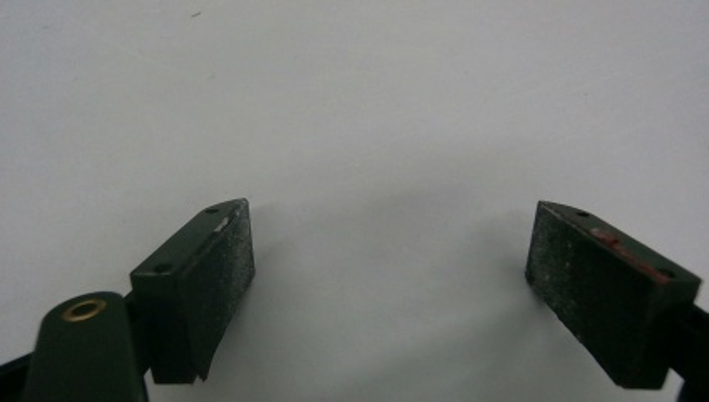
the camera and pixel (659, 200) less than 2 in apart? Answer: Nope
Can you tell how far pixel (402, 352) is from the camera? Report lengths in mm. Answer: ~98 mm
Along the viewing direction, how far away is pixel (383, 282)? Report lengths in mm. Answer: ~107 mm
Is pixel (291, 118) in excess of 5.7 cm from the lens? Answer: Yep
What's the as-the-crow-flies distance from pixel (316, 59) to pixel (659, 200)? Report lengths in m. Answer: ~0.134 m
